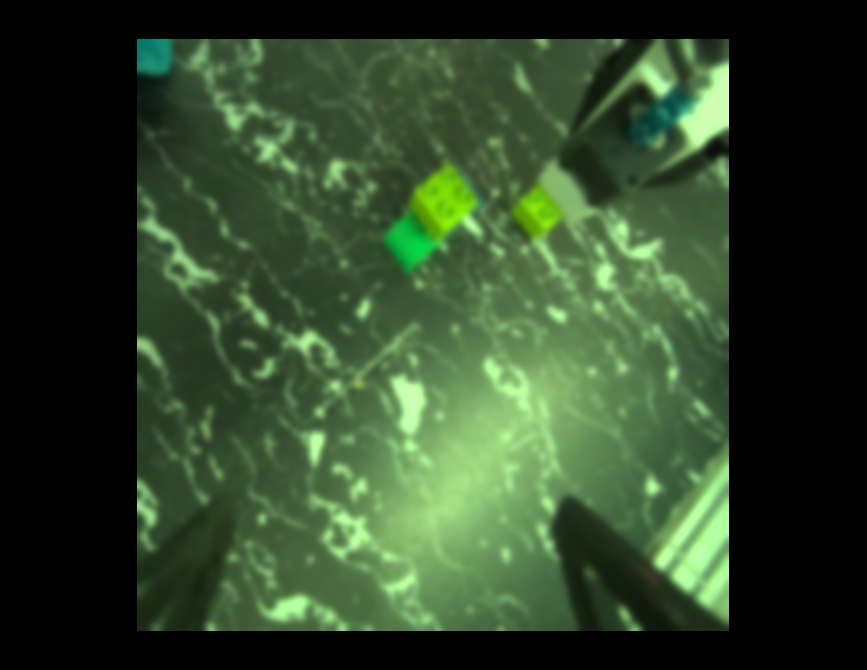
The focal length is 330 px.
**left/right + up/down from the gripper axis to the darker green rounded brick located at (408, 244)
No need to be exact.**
right: 1 cm / up: 3 cm

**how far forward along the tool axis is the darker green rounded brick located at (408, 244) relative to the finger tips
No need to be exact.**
18 cm

